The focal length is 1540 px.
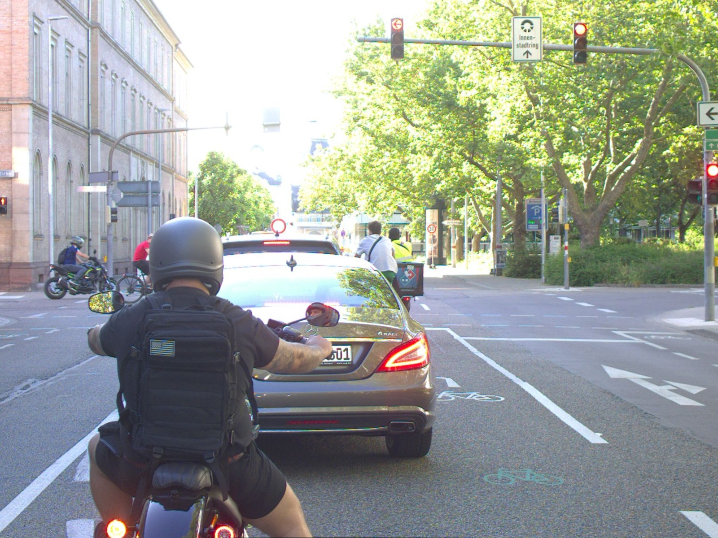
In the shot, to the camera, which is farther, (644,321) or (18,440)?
(644,321)

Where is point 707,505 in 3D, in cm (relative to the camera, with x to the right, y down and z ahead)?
(207, 140, 917)

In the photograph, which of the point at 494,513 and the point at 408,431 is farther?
the point at 408,431

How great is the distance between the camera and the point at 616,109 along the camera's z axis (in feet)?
198

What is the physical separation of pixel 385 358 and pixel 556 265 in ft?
170

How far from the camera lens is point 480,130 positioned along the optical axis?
6957 cm

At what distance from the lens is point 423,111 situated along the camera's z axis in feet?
250

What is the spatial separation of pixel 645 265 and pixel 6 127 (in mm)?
22355

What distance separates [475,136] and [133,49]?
653 inches

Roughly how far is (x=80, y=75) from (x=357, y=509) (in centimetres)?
4805

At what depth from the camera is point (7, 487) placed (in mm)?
9752

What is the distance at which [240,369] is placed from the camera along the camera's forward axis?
16.4 ft

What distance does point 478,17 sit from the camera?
2075 inches

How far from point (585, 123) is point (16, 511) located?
50.8m

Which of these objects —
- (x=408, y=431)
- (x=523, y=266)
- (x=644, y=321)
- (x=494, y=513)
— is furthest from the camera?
(x=523, y=266)

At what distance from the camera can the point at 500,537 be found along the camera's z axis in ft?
26.5

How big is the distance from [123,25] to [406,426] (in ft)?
186

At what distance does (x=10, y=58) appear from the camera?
4810 centimetres

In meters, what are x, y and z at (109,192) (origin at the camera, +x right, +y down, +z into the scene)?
(-9.84, -2.99, 60.56)

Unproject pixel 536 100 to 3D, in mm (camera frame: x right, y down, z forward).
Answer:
(6395, -6045, 55500)

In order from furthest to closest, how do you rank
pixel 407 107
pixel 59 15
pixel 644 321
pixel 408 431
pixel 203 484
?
pixel 407 107
pixel 59 15
pixel 644 321
pixel 408 431
pixel 203 484

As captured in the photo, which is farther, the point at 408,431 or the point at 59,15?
the point at 59,15

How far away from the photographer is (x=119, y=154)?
206ft
